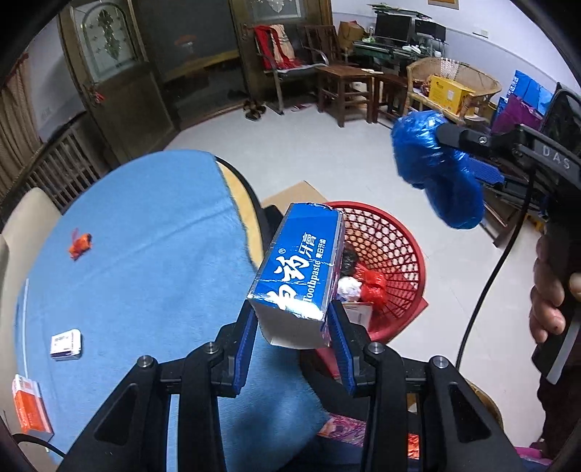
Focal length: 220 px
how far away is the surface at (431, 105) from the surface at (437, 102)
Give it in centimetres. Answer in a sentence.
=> My estimate is 5.2 centimeters.
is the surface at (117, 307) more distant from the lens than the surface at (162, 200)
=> Nope
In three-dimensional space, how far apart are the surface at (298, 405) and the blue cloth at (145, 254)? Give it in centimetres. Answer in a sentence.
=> It comes to 29.4 centimeters.
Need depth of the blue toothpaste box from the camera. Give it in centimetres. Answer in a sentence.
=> It's about 11.0 centimeters away.
